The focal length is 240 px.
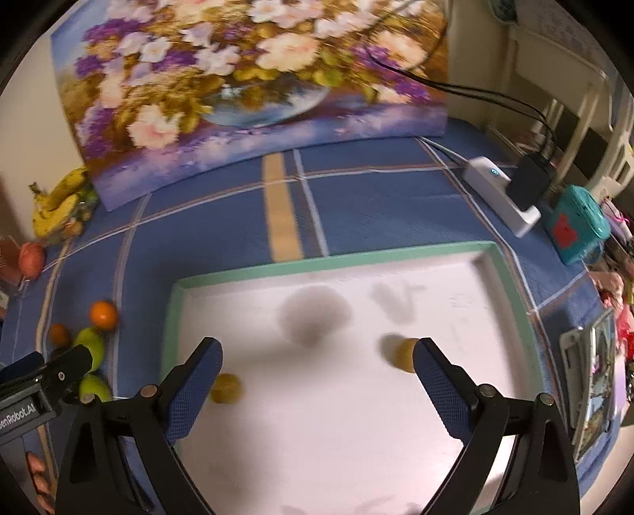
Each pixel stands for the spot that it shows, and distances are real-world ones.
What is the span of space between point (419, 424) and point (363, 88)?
1.235 feet

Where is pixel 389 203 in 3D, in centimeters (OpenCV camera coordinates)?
(7.8, -7.3, 24.3)

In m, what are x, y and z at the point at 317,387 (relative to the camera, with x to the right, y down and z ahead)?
(0.001, 0.084, 0.163)

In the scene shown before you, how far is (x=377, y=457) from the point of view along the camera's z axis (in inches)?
5.21

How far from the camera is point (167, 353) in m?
0.154

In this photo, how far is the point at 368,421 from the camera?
14.7 cm

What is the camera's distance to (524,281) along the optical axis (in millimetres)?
186

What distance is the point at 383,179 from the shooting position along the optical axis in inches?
10.43

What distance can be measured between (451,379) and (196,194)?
0.320m

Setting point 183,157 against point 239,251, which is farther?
point 183,157

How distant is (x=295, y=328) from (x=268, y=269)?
0.050 meters

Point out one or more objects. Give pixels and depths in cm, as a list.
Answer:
- glaring white tray (511, 277): 16.3 cm
- white green-rimmed tray (328, 260): 18.4 cm
- flower painting (249, 79): 22.4 cm

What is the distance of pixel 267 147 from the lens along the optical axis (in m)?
0.299

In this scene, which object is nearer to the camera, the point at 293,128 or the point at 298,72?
the point at 298,72

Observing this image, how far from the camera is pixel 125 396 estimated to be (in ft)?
0.516

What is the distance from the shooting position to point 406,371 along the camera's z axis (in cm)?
15.7

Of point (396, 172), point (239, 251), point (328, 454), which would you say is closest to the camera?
point (328, 454)

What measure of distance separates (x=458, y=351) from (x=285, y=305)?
14.8cm
